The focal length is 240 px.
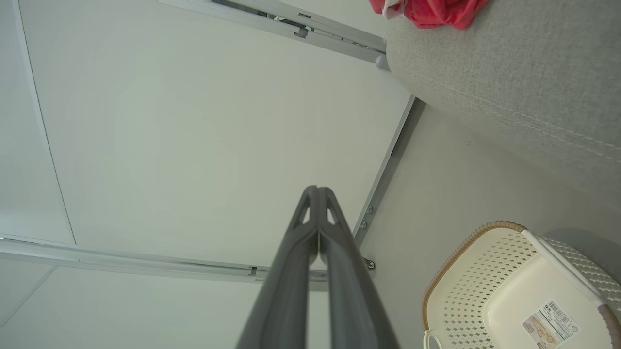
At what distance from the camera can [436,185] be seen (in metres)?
0.712

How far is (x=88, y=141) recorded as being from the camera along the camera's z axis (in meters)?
0.757

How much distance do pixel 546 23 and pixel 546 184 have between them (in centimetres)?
41.2

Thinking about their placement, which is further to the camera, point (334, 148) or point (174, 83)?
point (334, 148)

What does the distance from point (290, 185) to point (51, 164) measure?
833mm

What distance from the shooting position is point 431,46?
29.0 centimetres

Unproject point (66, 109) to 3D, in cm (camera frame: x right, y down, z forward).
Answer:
(-75.3, -20.5, 70.7)

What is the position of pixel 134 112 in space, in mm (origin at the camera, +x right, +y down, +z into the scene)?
(-550, -198, 735)

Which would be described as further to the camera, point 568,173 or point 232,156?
point 232,156

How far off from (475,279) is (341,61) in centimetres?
65.5

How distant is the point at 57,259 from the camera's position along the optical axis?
86.5 centimetres

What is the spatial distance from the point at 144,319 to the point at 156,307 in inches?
1.92

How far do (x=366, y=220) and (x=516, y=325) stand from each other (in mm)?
684

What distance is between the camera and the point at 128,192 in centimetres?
85.1

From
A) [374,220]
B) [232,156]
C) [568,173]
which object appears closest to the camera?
[568,173]

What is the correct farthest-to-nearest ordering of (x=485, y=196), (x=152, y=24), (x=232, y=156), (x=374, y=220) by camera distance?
(x=374, y=220), (x=232, y=156), (x=152, y=24), (x=485, y=196)

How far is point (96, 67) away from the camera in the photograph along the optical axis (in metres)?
0.667

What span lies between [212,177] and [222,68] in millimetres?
377

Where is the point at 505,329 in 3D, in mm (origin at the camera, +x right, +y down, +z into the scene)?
(386, 302, 446)

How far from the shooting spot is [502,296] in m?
0.460

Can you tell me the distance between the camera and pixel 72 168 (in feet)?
2.597

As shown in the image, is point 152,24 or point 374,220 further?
point 374,220

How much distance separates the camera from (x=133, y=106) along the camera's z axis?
0.727m
